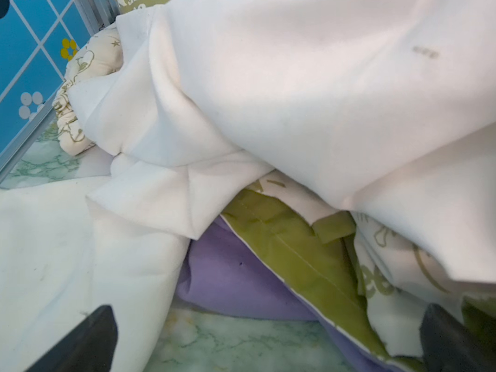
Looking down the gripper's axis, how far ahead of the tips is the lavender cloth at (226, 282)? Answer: 4.7 cm
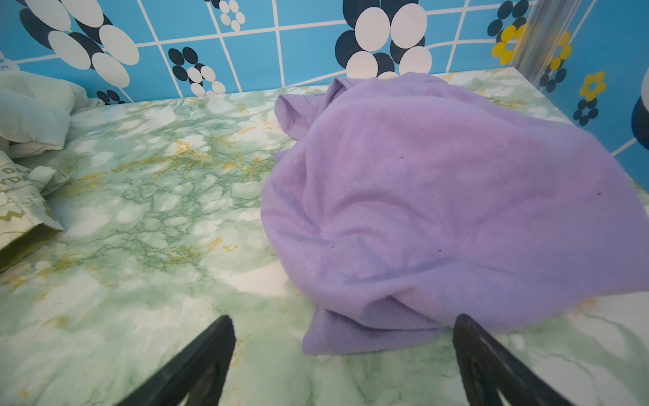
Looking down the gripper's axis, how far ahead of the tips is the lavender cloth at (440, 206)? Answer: 7.1 cm
